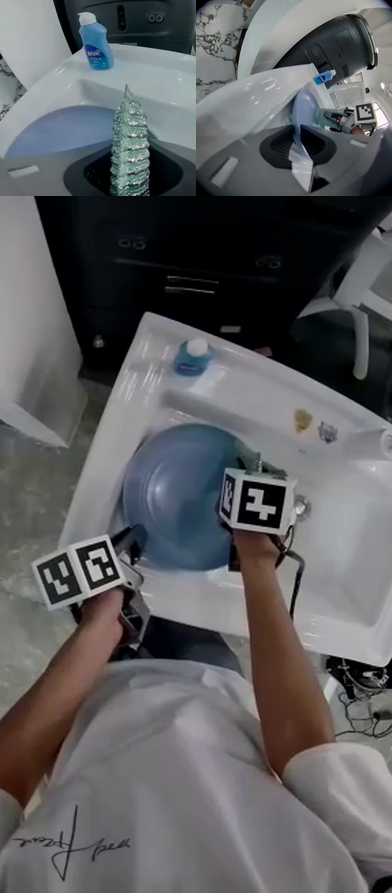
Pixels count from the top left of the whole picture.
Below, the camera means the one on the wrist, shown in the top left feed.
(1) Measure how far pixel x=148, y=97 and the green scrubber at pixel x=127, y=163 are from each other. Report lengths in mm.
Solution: 110
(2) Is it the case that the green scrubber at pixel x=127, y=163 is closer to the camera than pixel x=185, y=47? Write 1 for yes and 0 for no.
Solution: 1
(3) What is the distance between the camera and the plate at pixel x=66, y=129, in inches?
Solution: 7.1
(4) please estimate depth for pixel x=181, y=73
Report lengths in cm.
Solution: 13.7
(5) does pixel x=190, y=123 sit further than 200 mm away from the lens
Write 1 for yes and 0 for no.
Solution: 0
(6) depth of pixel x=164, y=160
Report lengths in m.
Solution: 0.063
